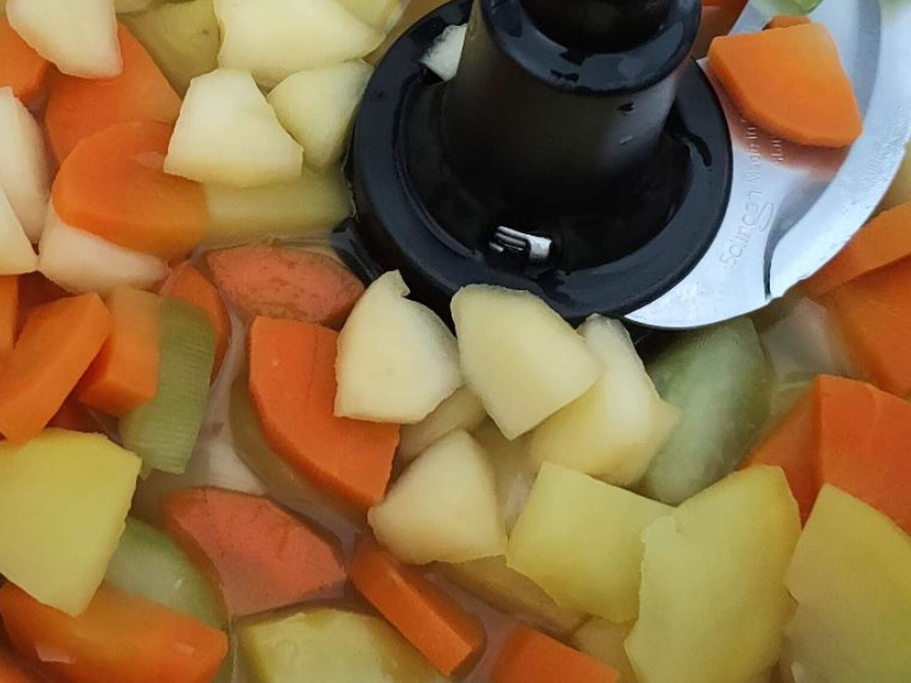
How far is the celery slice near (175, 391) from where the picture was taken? 10.3 in.
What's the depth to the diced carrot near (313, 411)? 10.3 in.
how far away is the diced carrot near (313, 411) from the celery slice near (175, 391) 0.8 in.
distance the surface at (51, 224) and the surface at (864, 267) 4.6 in.
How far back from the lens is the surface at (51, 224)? 10.4 in.
